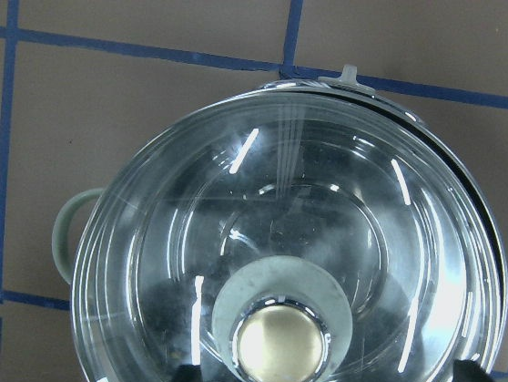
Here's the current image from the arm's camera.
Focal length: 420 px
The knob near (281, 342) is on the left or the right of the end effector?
left
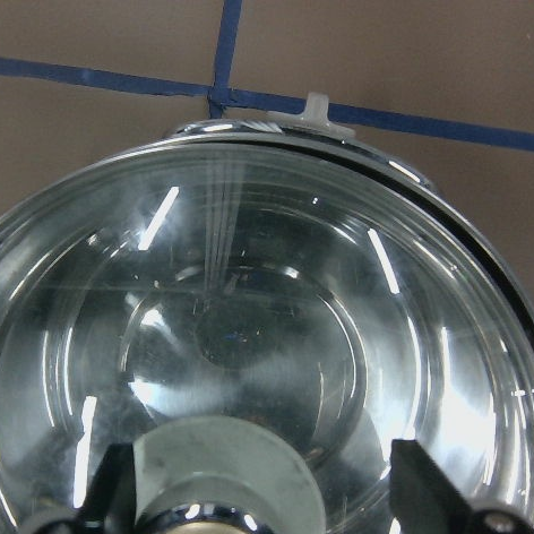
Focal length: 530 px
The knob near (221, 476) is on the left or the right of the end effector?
left
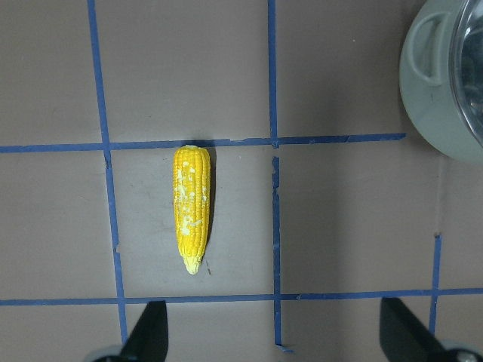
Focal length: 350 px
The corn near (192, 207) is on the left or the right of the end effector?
left
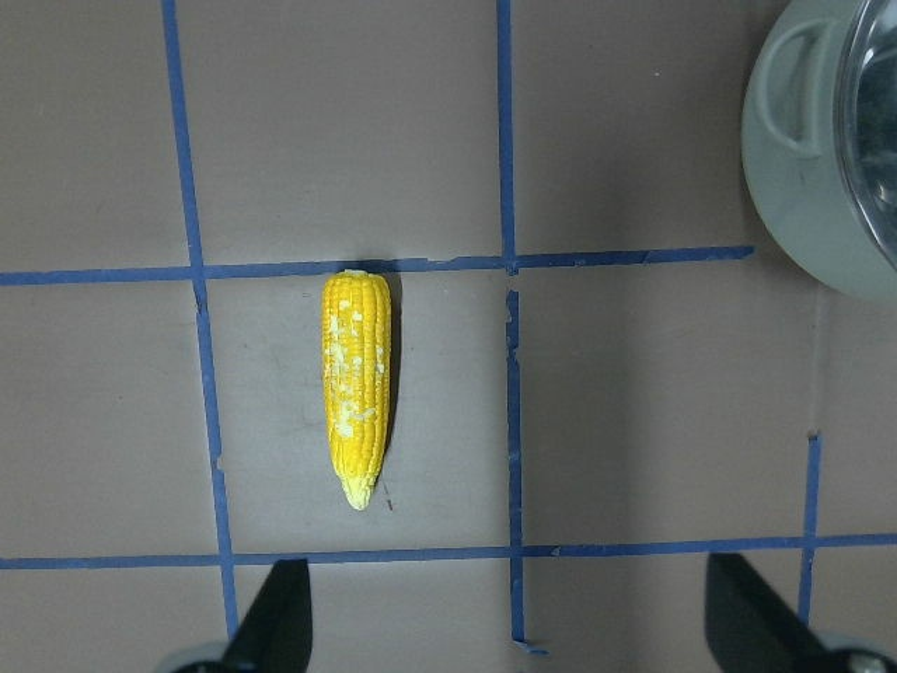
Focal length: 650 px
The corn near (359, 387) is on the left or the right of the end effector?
left
